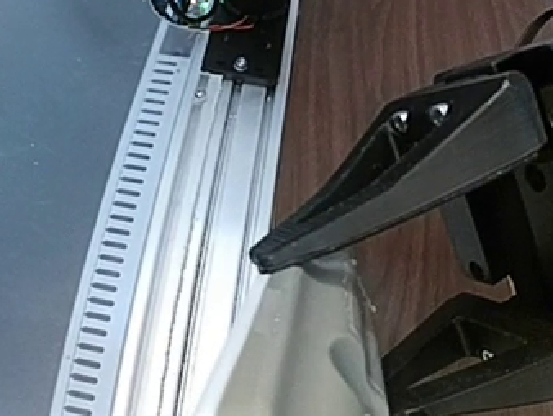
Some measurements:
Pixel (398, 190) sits 0.128 metres from the camera.
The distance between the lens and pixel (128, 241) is 0.396 metres.
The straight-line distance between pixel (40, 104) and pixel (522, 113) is 0.413 metres.
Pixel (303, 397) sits 0.086 metres from the camera.
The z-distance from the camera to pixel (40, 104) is 0.437 metres.
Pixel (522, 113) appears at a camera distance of 0.123 metres.
